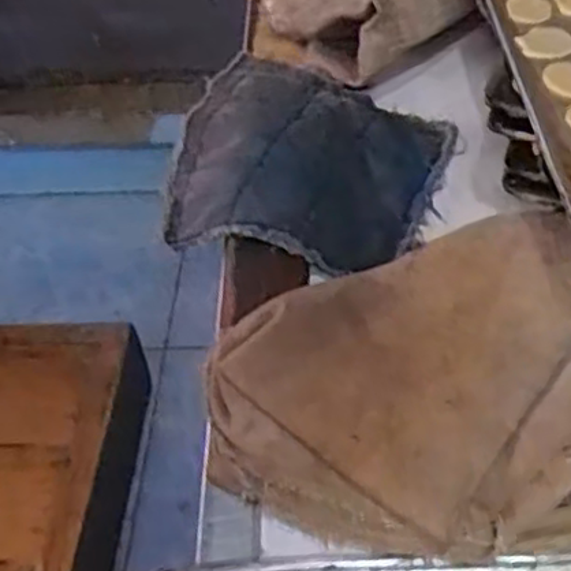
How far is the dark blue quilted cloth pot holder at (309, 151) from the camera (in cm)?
57.5
